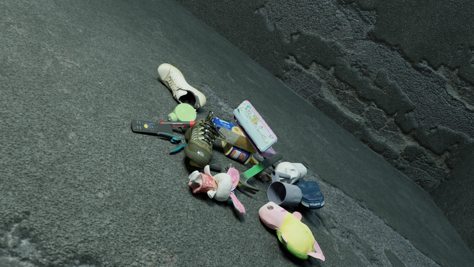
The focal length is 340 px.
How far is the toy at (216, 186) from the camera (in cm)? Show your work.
Opposite edges: (188, 183), (244, 208)
Physical size across the view ≈ 17.9 cm
Size in pixels = √((244 − 188)² + (208 − 183)²) = 61 px
Depth = focal length × physical size / size in pixels = 340 × 17.9 / 61 = 99.8 cm
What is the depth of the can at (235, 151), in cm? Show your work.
Opposite edges: (221, 144), (251, 157)
Physical size across the view ≈ 12.6 cm
Size in pixels = √((251 − 221)² + (157 − 144)²) = 33 px
Depth = focal length × physical size / size in pixels = 340 × 12.6 / 33 = 129.8 cm
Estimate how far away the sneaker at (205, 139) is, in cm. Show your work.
Opposite edges: (211, 110), (200, 167)
Physical size across the view ≈ 18.3 cm
Size in pixels = √((211 − 200)² + (167 − 110)²) = 58 px
Depth = focal length × physical size / size in pixels = 340 × 18.3 / 58 = 107.3 cm
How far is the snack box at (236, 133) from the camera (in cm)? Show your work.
Opposite edges: (214, 117), (256, 152)
Physical size across the view ≈ 19.9 cm
Size in pixels = √((256 − 214)² + (152 − 117)²) = 55 px
Depth = focal length × physical size / size in pixels = 340 × 19.9 / 55 = 123.0 cm
